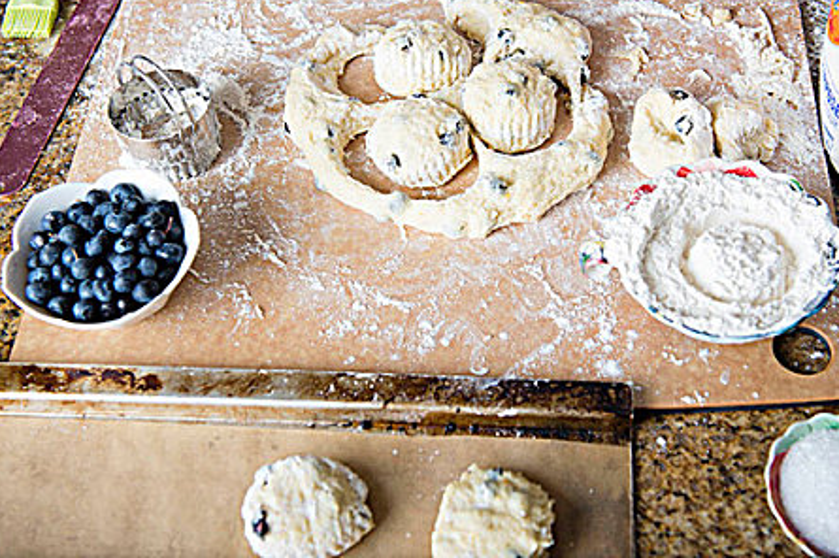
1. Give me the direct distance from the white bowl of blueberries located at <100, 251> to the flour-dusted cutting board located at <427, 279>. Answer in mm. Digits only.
178
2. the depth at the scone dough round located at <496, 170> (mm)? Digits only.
761
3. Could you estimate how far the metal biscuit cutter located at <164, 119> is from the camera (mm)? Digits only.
794
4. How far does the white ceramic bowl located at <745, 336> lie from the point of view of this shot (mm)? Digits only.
667
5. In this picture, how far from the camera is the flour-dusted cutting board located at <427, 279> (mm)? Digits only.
743
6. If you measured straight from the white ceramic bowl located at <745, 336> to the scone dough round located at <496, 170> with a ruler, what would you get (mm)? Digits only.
178
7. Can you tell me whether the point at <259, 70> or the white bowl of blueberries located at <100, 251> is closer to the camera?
white bowl of blueberries located at <100, 251>
